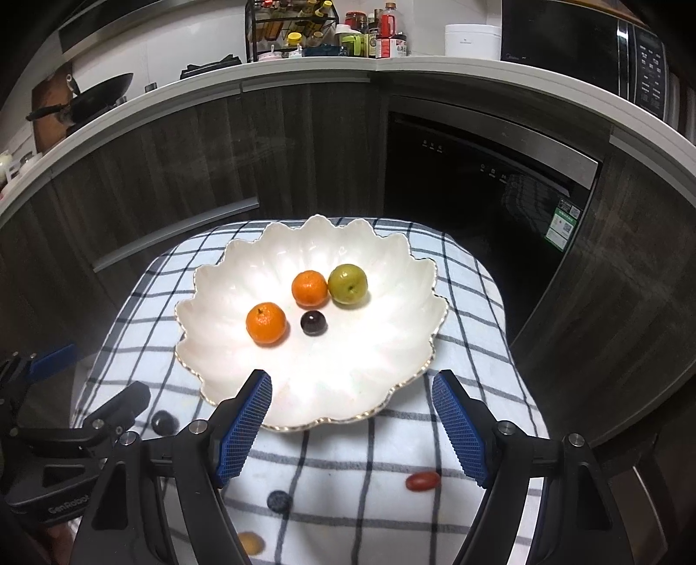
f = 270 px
The distance from the camera to the point at (149, 270) is 15.1 inches.
The distance from the camera to the point at (567, 287) is 14.2 inches.
The distance from the camera to the point at (460, 469) is 7.4 inches.
The distance from the camera to the point at (451, 349) is 11.1 inches.
The distance from the camera to the point at (137, 372) is 9.9 inches.
The distance from the camera to the point at (219, 104) is 18.2 inches.
Along the camera's viewing axis, the point at (260, 146) is 23.4 inches out.
